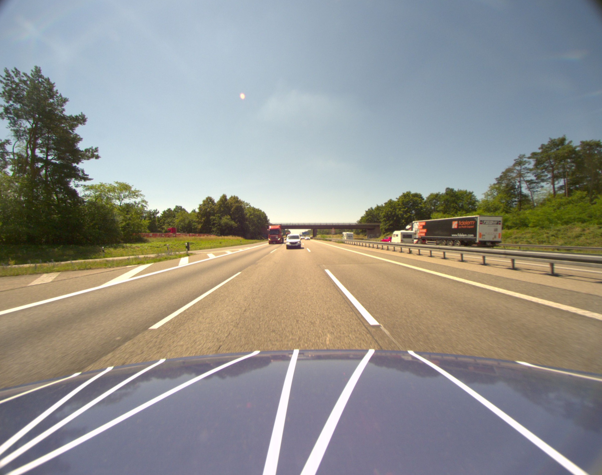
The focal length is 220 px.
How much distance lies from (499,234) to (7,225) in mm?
46372

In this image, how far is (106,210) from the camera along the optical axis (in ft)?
91.9

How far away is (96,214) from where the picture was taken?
27.6m

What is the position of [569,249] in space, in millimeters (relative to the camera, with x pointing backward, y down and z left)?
(-26599, 1367, -31258)

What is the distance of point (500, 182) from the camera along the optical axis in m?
51.9

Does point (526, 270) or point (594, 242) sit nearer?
point (526, 270)

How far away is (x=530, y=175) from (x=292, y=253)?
6227 centimetres

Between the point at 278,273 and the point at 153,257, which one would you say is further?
the point at 153,257

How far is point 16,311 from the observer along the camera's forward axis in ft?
17.2

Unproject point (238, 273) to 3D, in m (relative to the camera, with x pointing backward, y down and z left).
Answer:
(-9.88, 1.64, 2.81)

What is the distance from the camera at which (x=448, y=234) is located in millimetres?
30001

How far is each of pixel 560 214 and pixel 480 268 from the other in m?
40.6

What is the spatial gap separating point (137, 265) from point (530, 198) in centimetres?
7275

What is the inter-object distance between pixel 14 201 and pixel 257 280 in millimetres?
27549

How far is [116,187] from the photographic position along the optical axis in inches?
1113

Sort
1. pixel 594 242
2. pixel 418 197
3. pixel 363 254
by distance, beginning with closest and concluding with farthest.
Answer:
pixel 363 254
pixel 594 242
pixel 418 197

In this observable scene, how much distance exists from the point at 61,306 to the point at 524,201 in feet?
240

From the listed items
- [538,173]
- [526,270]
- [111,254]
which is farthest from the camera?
[538,173]

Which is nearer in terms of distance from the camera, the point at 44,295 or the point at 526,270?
the point at 44,295

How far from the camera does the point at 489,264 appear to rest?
11.0 m

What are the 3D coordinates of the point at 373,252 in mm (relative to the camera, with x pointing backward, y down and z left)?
(-18750, 1261, -6084)

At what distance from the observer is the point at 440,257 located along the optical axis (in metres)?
14.6

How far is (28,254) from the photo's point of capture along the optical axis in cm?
1902
